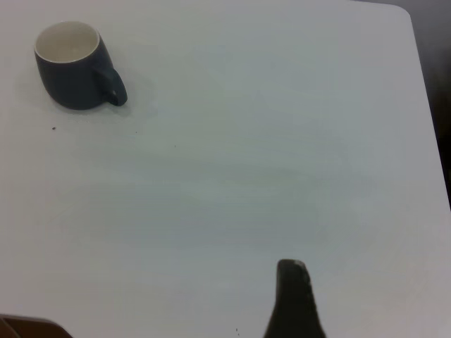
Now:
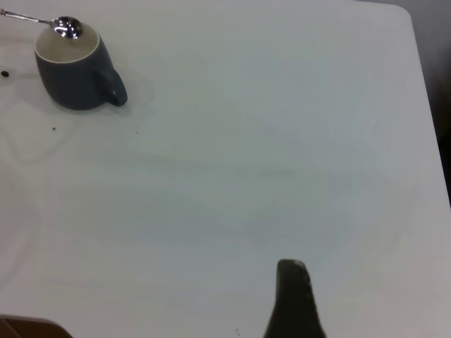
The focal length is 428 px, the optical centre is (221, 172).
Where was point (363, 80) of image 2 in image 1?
[363, 81]
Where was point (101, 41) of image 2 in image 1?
[101, 41]
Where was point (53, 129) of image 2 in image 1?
[53, 128]
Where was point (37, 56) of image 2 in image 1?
[37, 56]
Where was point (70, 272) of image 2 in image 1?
[70, 271]
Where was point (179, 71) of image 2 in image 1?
[179, 71]
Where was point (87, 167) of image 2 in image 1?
[86, 167]
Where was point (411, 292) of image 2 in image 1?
[410, 293]
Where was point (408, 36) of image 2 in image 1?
[408, 37]
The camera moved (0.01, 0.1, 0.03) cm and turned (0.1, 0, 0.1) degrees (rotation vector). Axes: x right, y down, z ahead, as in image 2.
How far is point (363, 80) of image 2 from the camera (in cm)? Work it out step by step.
In image 1: (363, 81)
Lens distortion: small
With the camera's turn undone = (363, 81) rotated by (-0.1, 0, -0.1) degrees = (363, 82)
Disparity in y = 82 − 80 = 2 px, too small to triangulate
Estimated depth ≈ 64.4 cm
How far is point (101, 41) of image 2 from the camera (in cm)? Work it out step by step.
In image 1: (101, 41)
Lens distortion: small
With the camera's turn undone = (101, 41) rotated by (-0.1, 0, -0.1) degrees = (101, 42)
Disparity in y = 42 − 41 = 1 px, too small to triangulate
Estimated depth ≈ 55.4 cm
